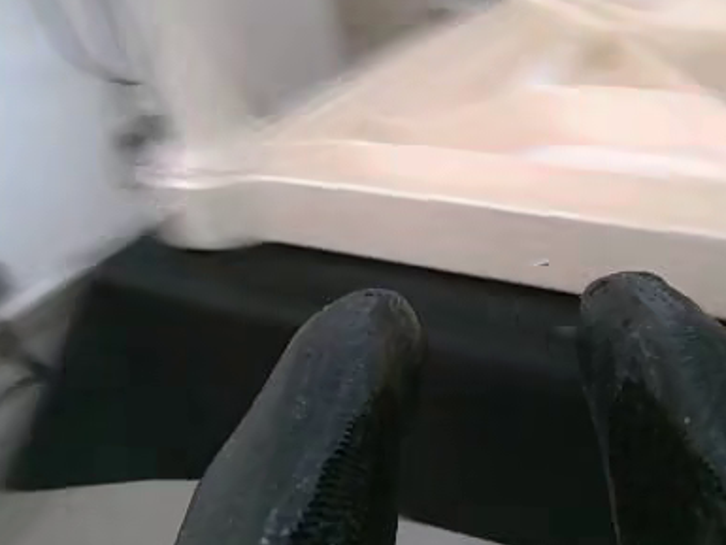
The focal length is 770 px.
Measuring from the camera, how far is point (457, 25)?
0.52m

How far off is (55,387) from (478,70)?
28.3 centimetres

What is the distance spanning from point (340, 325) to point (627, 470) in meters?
0.03

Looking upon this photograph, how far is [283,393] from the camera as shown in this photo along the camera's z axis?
0.07m

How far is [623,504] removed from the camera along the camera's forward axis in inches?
3.17

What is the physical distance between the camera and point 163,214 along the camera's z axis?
0.32 meters

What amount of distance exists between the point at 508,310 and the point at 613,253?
4.1cm

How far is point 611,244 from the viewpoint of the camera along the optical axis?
0.789 ft

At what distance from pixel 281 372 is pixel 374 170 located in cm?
22.2

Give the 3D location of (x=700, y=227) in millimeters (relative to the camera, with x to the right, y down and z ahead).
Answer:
(106, -14, 233)

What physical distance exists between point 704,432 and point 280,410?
0.122 ft

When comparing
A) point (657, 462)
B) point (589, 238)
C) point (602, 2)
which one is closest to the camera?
point (657, 462)

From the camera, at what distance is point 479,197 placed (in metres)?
0.27

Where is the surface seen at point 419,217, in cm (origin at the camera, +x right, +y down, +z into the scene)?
(2.0, -2.0, 27.2)

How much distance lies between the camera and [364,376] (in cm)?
7.2

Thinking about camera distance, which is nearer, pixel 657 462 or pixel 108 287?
pixel 657 462

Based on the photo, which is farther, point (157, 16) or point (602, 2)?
point (602, 2)

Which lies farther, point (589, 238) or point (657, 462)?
point (589, 238)

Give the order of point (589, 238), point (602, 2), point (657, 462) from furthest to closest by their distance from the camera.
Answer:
point (602, 2), point (589, 238), point (657, 462)

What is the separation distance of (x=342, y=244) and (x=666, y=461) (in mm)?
227

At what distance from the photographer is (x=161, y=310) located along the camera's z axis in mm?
297

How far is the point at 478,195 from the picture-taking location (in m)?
0.27

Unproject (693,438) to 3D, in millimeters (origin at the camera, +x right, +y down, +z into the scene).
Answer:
(28, 14, 63)
